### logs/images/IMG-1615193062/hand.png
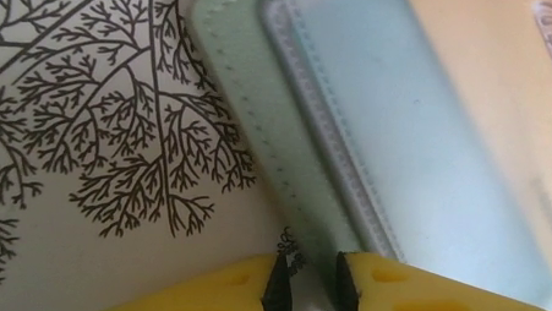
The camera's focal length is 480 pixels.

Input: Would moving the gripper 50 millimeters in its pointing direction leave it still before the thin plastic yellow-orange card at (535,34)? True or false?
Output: false
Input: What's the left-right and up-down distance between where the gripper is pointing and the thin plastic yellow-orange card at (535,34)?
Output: Move 46 millimeters right and 40 millimeters up to align with the thin plastic yellow-orange card at (535,34).
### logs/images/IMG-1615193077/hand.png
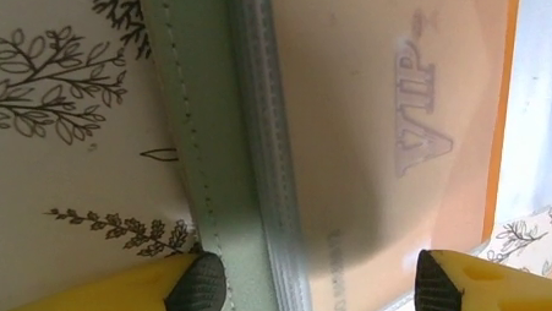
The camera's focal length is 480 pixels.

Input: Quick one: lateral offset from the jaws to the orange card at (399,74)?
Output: 15 millimeters right, more or less.
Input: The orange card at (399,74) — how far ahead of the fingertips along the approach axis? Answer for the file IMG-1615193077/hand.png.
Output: I'd say 8 millimeters.
